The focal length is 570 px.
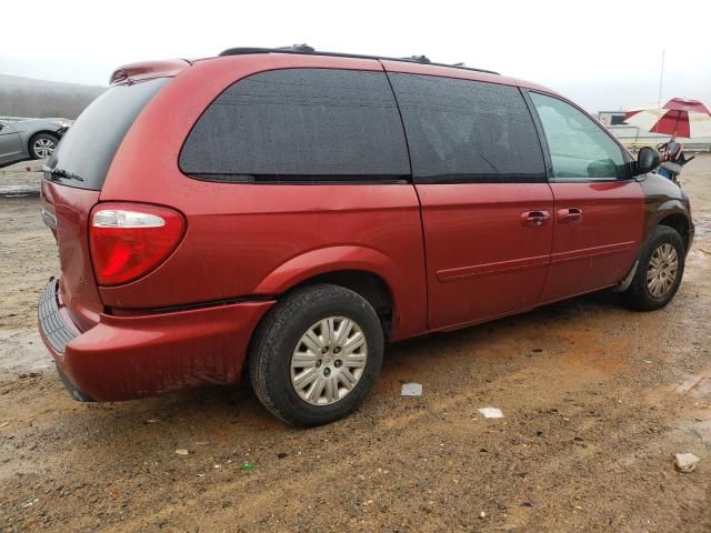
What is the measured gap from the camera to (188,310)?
95.1 inches

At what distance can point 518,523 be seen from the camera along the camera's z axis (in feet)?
7.27

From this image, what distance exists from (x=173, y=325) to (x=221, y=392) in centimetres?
102

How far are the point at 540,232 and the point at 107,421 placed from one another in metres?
2.74

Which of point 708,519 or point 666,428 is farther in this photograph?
point 666,428

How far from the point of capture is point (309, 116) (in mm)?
2734

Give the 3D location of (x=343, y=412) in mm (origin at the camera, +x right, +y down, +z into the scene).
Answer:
(-60, 750, 2941)

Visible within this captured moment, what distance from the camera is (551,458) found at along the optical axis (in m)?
2.65

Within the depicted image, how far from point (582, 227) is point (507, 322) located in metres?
1.01

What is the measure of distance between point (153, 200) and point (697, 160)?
1212 inches

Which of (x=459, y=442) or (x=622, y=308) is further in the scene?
(x=622, y=308)

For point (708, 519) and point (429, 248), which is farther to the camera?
point (429, 248)

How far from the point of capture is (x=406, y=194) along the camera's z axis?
9.76 ft

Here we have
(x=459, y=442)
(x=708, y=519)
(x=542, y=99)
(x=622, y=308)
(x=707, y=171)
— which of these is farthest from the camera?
(x=707, y=171)

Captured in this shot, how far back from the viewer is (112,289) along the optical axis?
7.56 feet

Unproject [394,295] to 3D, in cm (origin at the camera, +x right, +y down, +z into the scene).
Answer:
(21, 16, 304)

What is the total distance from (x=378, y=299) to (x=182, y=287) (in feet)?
3.69

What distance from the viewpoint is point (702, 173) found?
19500 mm

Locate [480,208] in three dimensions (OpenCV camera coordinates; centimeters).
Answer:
(71, -33, 328)

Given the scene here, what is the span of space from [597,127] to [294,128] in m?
2.61

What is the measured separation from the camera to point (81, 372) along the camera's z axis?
2.34 m

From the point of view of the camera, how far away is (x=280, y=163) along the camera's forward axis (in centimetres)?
260

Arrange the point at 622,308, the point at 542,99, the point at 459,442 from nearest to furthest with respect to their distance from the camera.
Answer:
the point at 459,442
the point at 542,99
the point at 622,308
